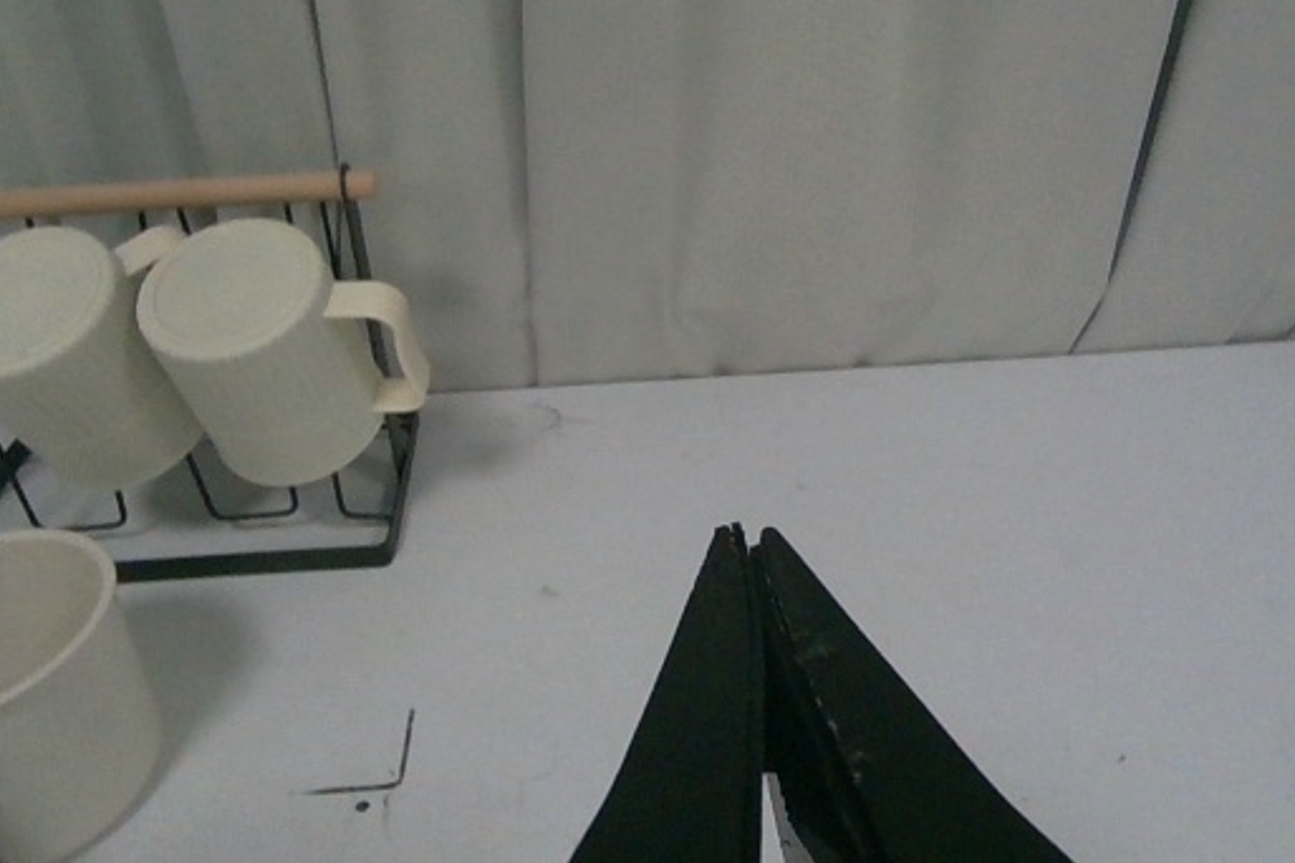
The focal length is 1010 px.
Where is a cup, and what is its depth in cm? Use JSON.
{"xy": [246, 319], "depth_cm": 38.7}
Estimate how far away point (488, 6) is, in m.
0.470
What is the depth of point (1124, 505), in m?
0.508
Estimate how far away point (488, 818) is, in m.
0.365
